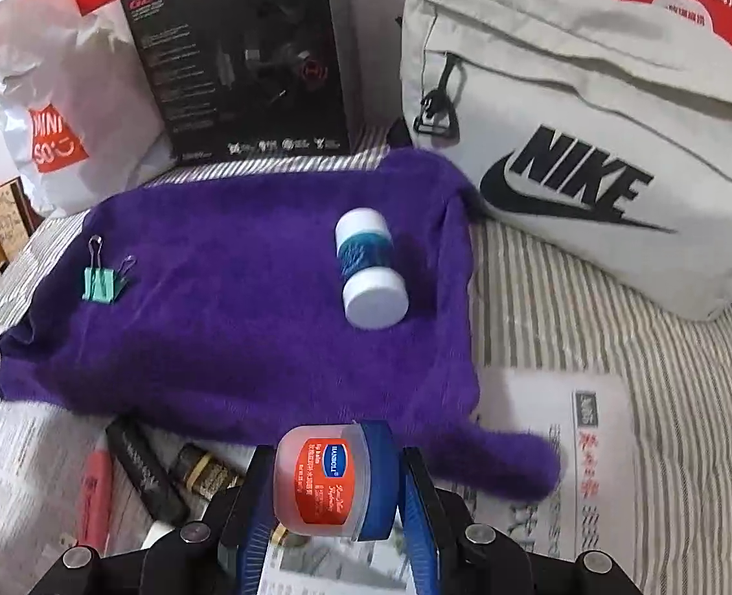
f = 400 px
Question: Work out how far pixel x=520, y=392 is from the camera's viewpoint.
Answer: The camera is 20.2 cm from pixel x=520, y=392.

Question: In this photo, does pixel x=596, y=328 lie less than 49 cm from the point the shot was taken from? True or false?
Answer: True

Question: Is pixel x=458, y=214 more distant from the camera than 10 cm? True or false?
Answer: True

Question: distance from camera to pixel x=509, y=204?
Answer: Pixel x=509, y=204 sits about 27.6 cm away.

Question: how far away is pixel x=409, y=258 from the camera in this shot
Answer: Estimated at 27.5 cm.

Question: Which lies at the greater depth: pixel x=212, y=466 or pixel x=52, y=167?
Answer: My answer is pixel x=52, y=167.

